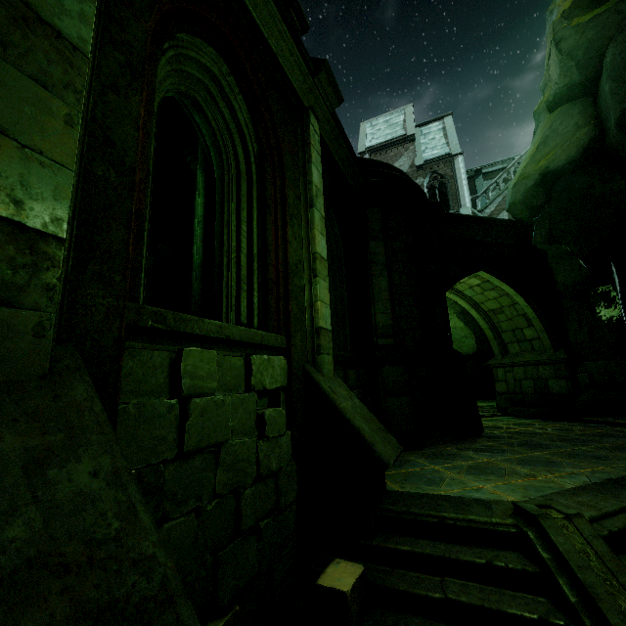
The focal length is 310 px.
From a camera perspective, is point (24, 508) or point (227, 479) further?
point (227, 479)

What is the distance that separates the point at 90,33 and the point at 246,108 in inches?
114

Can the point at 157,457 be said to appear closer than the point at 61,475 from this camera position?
No

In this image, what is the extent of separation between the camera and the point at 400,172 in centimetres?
1063

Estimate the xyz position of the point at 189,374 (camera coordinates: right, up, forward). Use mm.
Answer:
(-1078, -533, 2727)

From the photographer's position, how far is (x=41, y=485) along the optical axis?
121 centimetres

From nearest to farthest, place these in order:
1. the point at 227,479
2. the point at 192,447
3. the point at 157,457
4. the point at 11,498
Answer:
the point at 11,498
the point at 157,457
the point at 192,447
the point at 227,479

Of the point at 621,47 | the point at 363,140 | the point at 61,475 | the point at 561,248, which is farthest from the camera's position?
the point at 363,140

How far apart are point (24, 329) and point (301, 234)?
4080 mm

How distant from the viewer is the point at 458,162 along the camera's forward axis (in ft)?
89.0

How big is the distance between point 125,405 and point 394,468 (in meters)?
5.20

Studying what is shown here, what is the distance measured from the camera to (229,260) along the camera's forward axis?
4309mm

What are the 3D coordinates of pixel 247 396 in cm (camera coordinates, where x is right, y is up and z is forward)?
(-72, -92, 344)

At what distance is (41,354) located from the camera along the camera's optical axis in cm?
156

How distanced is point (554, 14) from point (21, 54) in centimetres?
1937

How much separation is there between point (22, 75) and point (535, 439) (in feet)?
33.9

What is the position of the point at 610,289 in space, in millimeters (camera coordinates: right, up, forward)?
(10445, 840, 10977)

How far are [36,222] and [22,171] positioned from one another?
26cm

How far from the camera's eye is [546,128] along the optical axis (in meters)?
11.7

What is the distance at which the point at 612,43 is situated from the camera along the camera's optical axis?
7.92 metres

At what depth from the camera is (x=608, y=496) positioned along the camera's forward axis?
4.10 metres

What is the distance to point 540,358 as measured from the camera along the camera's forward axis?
13.5m

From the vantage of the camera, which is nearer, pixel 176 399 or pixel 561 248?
pixel 176 399
